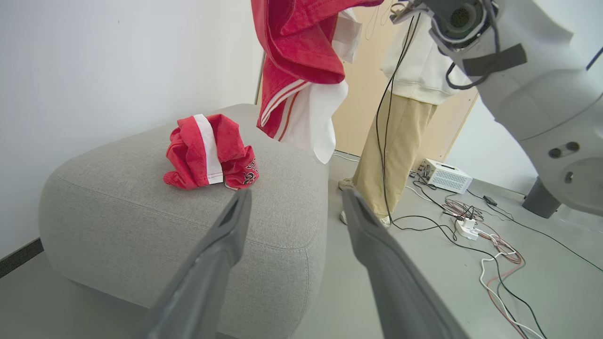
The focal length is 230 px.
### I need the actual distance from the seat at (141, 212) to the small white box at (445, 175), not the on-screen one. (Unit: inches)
Close to 91.2 in.

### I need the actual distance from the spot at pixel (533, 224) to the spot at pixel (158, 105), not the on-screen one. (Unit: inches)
Close to 108.0 in.

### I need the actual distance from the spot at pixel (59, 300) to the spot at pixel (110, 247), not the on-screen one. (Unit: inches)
Close to 12.9 in.

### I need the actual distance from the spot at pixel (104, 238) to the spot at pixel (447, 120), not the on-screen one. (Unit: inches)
Close to 102.4 in.

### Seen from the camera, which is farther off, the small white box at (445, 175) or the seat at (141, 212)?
The small white box, it's more distant.

